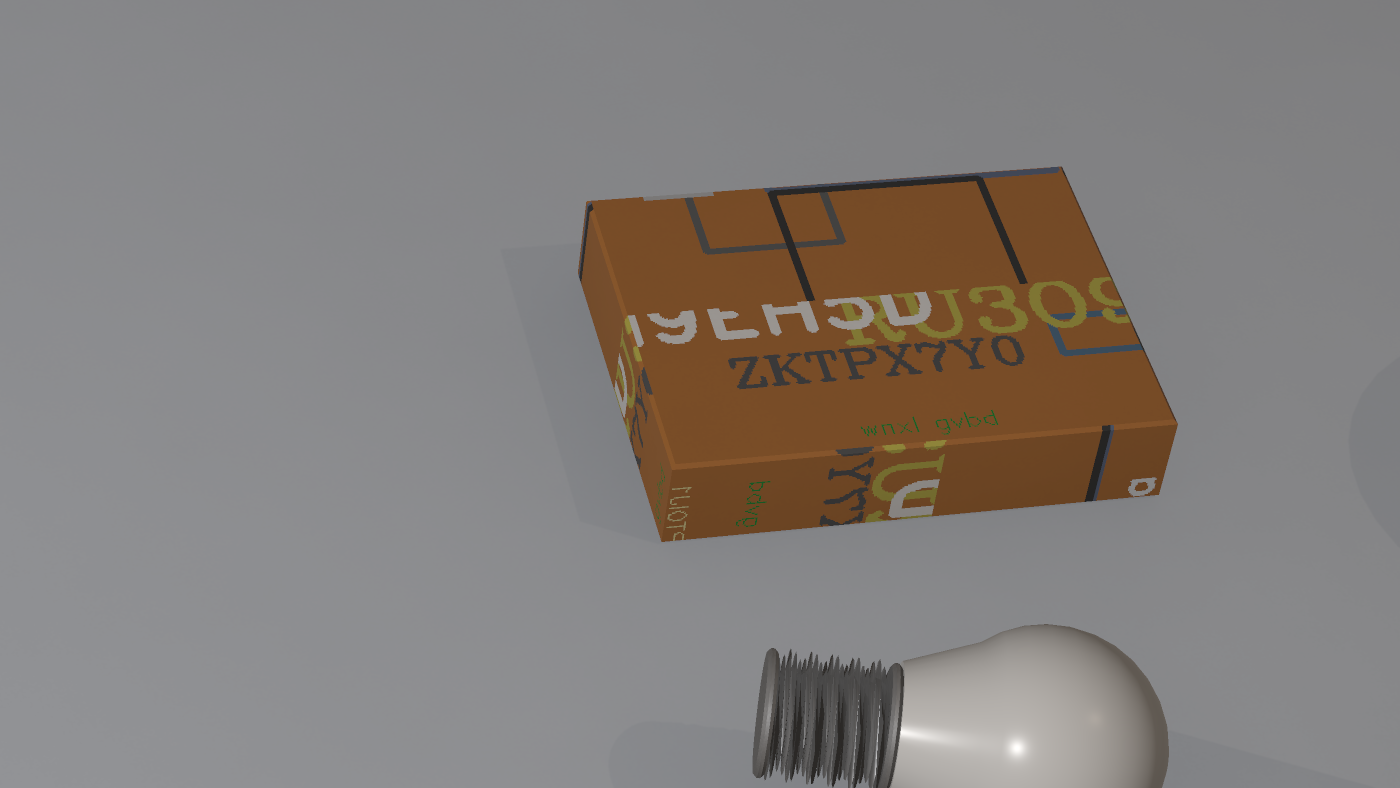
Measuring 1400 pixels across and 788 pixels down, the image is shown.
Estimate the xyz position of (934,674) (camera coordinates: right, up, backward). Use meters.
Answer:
(0.044, -0.053, -0.742)

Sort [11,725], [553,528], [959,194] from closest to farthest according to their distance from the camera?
[11,725] < [553,528] < [959,194]

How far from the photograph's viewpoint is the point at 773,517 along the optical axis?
0.81 meters

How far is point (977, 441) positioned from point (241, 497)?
153mm

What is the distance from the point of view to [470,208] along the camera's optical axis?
0.88 metres

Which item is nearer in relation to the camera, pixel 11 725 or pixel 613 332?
pixel 11 725

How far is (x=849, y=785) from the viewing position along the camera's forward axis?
0.75m

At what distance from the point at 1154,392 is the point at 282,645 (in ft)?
0.63

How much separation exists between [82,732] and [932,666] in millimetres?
165

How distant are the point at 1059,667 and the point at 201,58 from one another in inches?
11.16

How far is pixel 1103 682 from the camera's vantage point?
73.5 centimetres

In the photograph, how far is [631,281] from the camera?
836mm

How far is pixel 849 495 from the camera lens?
32.08 inches

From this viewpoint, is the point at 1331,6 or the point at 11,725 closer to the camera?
the point at 11,725

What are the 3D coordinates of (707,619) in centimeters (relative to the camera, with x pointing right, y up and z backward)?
(0.2, -4.6, -79.8)

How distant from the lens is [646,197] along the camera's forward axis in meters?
0.86

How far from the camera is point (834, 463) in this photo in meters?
0.81
